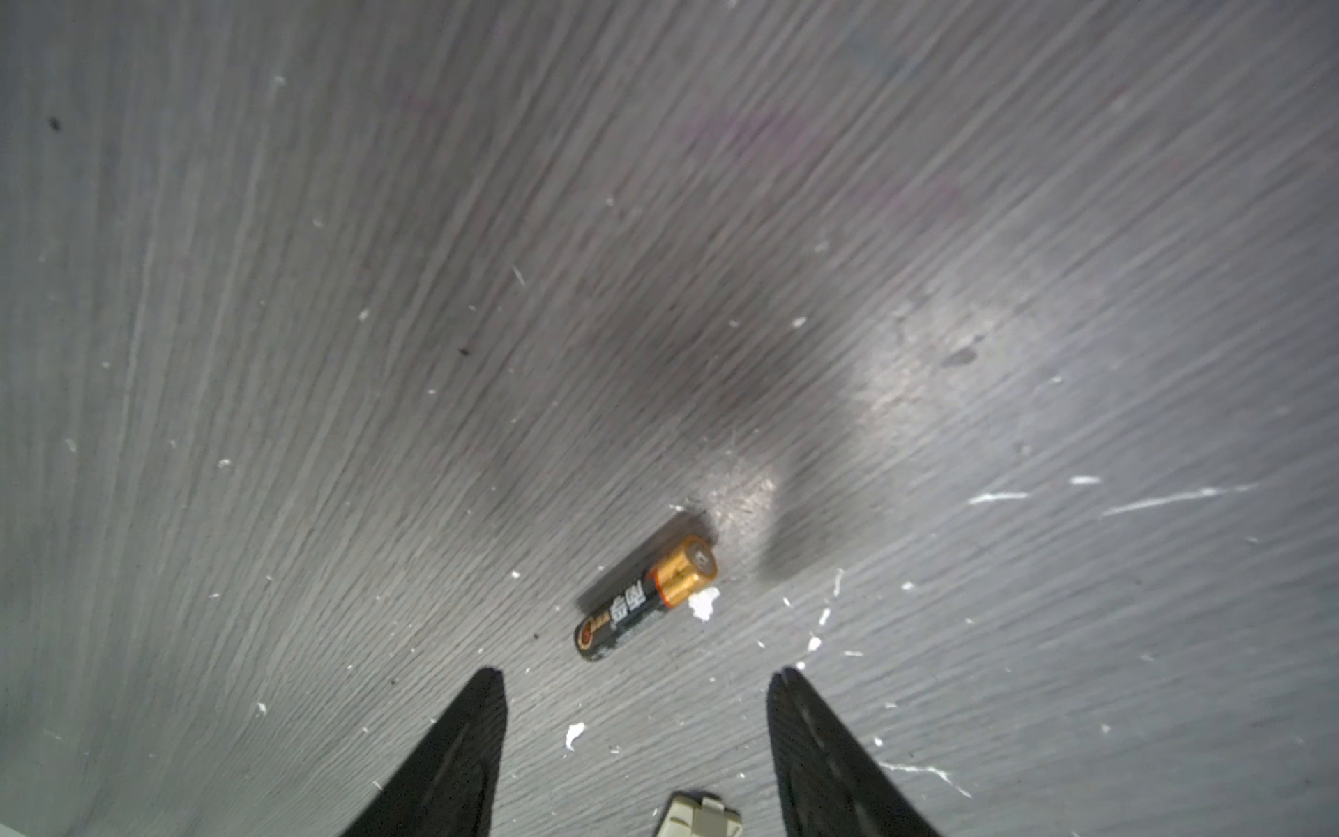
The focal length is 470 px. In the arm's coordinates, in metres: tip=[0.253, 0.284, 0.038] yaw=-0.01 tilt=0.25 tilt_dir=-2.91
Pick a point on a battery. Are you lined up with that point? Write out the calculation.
Battery: pixel (681, 573)
Spot straight below the gripper: (652, 616)
Offset right in the image ≈ 0.006 m
Offset up in the image ≈ 0.013 m
Image right, in the arm's axes = (cos(yaw), sin(yaw)) = (cos(-0.01), sin(-0.01)) = (1.000, -0.010)
Image up, in the arm's axes = (-sin(yaw), cos(yaw)) = (0.010, 1.000)
Move = offset right × image right + offset up × image up = 0.006 × (1.000, -0.010) + 0.013 × (0.010, 1.000) = (0.006, 0.013) m
Target = tip + move = (0.253, 0.284) + (0.006, 0.013) = (0.259, 0.297) m
Distance to move = √(0.006² + 0.013²) = 0.014 m
Lined up (within 0.02 m)? 0.014 < 0.02, so yes
